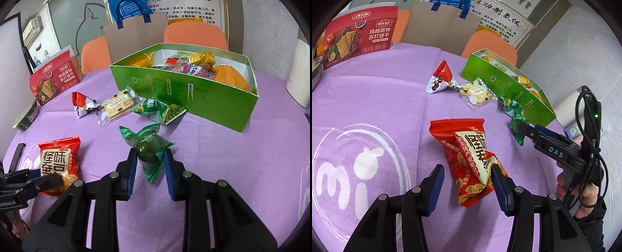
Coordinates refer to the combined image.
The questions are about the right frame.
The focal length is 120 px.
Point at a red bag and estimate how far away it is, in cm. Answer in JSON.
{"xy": [467, 160], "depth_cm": 10.5}
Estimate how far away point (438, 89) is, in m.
0.192
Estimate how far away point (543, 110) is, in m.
0.263
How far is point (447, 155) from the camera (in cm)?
12.9
